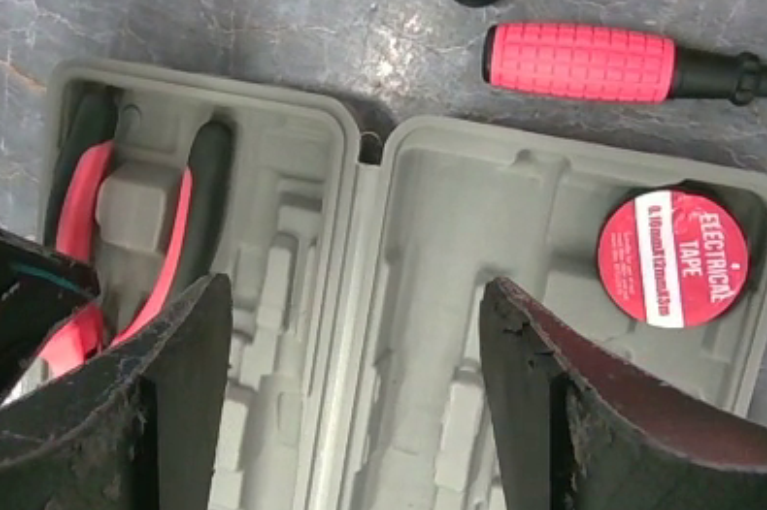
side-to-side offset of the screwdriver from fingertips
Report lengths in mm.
61 mm right
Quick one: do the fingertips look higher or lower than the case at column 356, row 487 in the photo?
higher
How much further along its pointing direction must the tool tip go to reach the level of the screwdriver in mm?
95 mm
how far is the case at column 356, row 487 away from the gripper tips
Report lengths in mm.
169 mm
